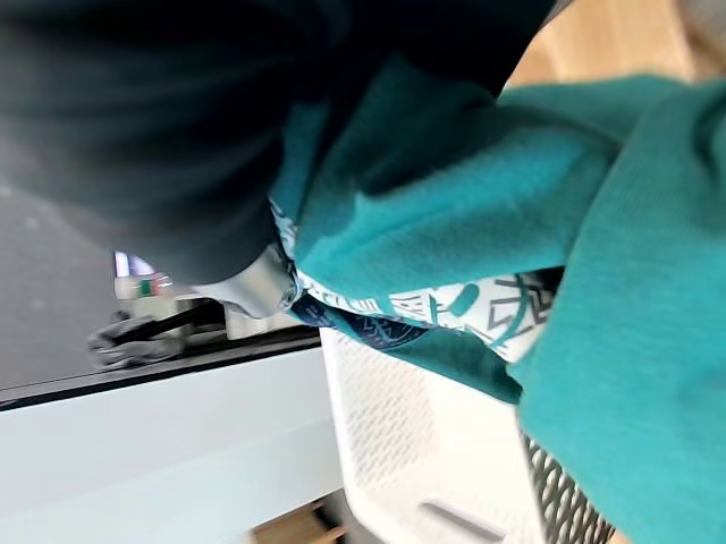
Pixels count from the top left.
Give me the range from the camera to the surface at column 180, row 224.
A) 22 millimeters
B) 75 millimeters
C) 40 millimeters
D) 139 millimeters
B
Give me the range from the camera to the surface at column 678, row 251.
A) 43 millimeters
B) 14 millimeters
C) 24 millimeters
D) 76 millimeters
A
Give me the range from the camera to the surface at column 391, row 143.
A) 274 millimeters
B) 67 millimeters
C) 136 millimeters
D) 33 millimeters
B
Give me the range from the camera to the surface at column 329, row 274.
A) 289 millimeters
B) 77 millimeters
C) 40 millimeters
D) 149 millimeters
B
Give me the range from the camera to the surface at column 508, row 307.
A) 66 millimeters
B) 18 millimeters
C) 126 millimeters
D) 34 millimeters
A
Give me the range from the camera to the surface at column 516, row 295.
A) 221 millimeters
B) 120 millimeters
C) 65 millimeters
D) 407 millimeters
C
